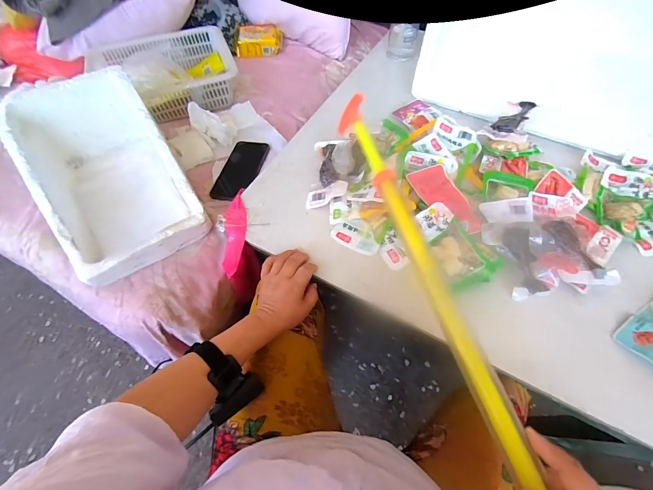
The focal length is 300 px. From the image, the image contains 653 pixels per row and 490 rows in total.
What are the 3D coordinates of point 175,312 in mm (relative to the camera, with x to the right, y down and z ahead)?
(-243, 108, 486)

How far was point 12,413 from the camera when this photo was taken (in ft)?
2.59

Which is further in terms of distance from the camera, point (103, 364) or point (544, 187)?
point (103, 364)

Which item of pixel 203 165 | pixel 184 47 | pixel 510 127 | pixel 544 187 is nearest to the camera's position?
pixel 544 187

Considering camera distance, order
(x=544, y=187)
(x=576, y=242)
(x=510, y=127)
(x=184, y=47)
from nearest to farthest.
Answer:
(x=576, y=242) → (x=544, y=187) → (x=510, y=127) → (x=184, y=47)

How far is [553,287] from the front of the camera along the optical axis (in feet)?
1.45

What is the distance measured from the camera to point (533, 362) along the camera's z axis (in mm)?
403

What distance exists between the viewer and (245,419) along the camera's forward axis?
40.3 cm

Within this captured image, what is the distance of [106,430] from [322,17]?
97.2 cm

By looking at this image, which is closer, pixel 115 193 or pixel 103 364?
pixel 115 193

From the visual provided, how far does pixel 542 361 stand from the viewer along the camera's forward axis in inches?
15.93

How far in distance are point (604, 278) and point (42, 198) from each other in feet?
2.76

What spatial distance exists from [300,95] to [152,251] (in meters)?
0.52

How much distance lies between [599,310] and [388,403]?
0.53 metres

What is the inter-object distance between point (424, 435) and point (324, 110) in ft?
2.10

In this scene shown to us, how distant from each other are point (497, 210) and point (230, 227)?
0.44 metres

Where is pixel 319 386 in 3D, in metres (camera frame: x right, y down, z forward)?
(-0.011, 0.213, 0.454)

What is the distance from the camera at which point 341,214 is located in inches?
19.85

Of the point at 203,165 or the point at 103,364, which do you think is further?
the point at 103,364

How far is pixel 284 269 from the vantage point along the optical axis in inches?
17.45

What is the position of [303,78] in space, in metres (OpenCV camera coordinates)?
(-0.060, -0.436, 0.796)

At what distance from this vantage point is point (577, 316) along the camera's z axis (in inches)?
17.11

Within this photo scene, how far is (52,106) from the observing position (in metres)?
0.55
